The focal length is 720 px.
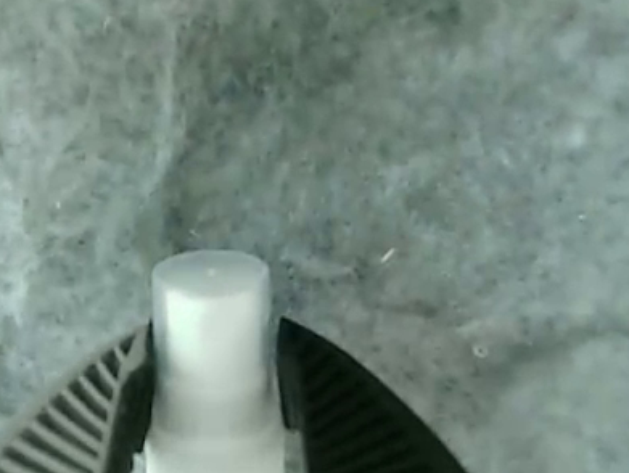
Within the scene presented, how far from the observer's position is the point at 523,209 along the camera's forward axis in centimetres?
13.6

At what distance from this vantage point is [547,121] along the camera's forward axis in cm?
13.3

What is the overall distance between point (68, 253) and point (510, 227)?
82 millimetres

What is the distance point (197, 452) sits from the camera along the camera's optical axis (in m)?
0.120

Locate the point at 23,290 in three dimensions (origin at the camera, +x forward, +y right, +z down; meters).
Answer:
(0.134, -0.055, 0.010)

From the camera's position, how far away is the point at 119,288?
13.3cm

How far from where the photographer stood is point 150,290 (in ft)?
0.440

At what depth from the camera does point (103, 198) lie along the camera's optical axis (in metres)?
0.131

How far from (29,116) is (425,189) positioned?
72mm

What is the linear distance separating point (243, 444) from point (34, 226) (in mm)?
56

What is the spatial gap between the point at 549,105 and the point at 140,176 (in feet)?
0.241

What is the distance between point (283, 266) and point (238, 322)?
0.022 meters

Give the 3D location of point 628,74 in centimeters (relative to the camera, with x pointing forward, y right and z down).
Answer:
(13.2, 5.4, -2.8)

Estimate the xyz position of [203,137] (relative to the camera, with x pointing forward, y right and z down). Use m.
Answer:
(0.130, -0.020, -0.018)

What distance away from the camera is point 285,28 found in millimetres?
127

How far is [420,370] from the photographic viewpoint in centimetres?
13.7

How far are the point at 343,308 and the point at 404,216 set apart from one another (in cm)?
2.0

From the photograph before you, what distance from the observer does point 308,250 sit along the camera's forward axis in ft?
0.441
